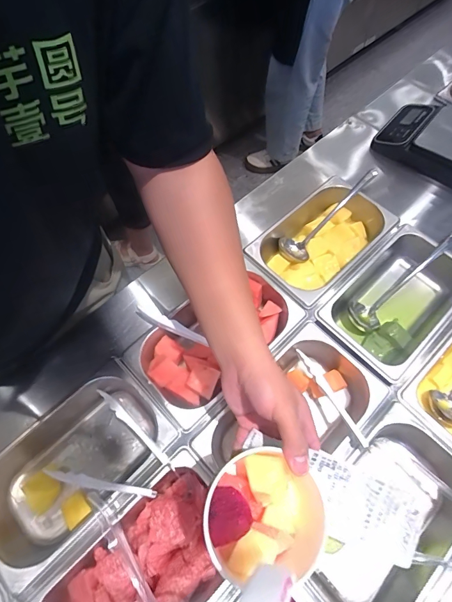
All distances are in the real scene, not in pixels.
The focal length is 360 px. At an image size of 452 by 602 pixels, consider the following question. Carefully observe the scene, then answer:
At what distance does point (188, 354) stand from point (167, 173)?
29.3 centimetres

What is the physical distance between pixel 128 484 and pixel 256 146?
1406 mm

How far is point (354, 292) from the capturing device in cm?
62.9

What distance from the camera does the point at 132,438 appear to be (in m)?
0.56

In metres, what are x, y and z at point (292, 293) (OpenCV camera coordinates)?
(0.106, -0.012, 0.578)

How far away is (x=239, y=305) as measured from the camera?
38.3 cm

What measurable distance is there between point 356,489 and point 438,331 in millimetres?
290

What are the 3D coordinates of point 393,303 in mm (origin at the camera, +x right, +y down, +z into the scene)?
(315, 5, 676)

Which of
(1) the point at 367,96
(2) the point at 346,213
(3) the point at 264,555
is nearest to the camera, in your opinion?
(3) the point at 264,555

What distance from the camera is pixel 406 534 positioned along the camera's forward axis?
36.8 cm

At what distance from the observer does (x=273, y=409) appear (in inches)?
13.96

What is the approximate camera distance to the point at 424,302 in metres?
0.64

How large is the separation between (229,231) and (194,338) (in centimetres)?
20.8

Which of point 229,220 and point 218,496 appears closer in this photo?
point 218,496

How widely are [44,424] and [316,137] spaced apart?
4.745 feet

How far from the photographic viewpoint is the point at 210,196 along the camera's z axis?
0.37 meters

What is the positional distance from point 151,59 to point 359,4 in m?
1.64

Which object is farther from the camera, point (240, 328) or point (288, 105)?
point (288, 105)

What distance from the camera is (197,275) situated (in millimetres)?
388

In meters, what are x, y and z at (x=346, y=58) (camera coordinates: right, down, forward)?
(0.517, -1.046, 1.519)

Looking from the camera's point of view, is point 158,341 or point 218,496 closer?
point 218,496

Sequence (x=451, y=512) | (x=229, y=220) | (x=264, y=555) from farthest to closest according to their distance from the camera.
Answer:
(x=451, y=512) > (x=229, y=220) > (x=264, y=555)

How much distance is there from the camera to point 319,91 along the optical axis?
126.2 centimetres
